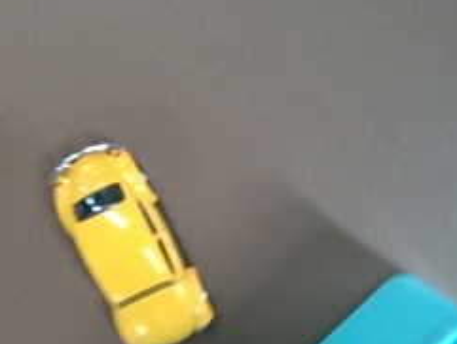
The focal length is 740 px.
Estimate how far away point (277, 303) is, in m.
0.388
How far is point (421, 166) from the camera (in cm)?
36.3
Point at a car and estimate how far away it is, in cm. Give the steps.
Location: (109, 211)
Endpoints: (79, 151), (179, 343)
Apparent span = √((179 - 79)² + (343 - 151)²) = 216 px
Real span ≈ 10.7 cm
Depth = focal length × real span / apparent span = 740 × 10.7 / 216 = 36.7 cm
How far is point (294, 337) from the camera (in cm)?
39.2
